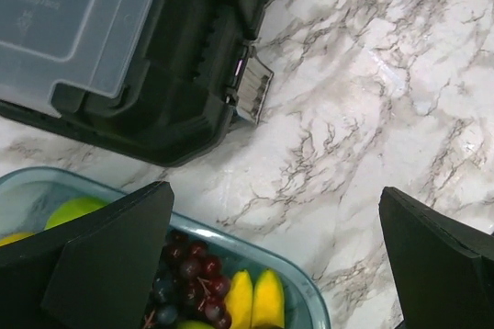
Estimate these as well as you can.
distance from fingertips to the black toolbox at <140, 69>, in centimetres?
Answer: 13.0cm
